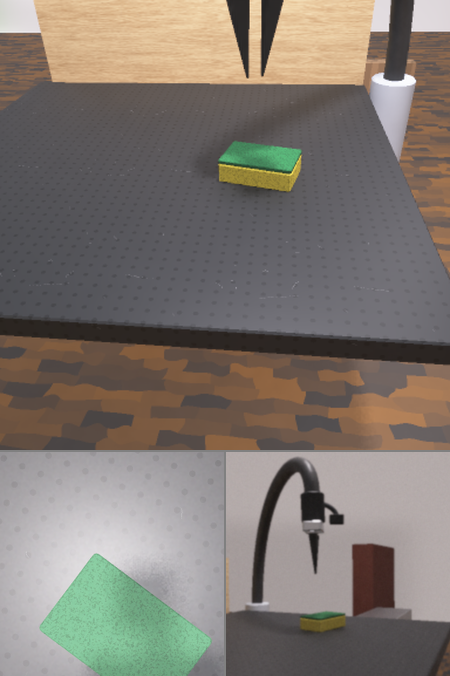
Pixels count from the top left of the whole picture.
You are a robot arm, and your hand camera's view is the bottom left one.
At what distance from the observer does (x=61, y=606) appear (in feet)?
0.763

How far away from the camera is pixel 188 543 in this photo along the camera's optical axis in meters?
0.269

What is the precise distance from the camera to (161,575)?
0.267m

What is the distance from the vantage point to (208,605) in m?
0.266

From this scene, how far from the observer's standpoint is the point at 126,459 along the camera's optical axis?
0.274 m

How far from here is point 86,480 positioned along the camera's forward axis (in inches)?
10.75

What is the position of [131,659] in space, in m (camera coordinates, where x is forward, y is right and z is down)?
(0.230, 0.014, 0.068)

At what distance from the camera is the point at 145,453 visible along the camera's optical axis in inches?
10.77

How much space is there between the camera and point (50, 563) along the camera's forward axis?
26.9 cm

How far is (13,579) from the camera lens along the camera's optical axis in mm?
269
